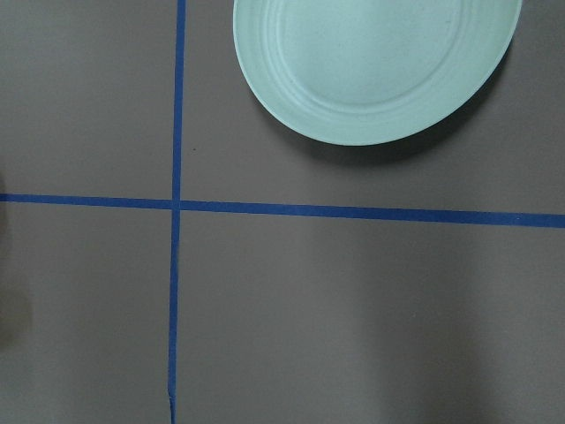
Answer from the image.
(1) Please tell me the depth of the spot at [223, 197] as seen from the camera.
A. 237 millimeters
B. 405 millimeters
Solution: B
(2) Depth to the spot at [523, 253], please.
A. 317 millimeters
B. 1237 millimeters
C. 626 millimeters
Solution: A
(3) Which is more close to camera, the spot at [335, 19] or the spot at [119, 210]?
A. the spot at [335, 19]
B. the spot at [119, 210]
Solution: A
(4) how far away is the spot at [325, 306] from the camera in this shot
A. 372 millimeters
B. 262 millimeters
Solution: A
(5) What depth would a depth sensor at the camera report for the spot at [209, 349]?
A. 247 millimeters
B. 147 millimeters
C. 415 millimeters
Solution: C
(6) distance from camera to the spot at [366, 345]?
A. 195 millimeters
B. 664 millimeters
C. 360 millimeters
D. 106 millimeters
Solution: C
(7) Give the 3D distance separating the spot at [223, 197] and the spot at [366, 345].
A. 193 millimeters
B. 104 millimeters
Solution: A
